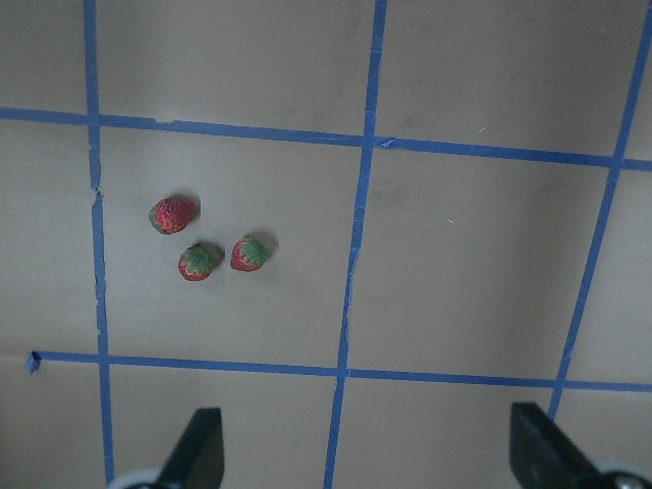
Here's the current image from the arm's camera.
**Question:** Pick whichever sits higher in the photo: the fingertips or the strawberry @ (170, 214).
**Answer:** The strawberry @ (170, 214)

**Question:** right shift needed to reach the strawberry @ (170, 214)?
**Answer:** No

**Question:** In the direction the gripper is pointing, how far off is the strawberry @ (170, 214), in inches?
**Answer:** 10.1

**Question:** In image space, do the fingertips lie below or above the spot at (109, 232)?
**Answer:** Below

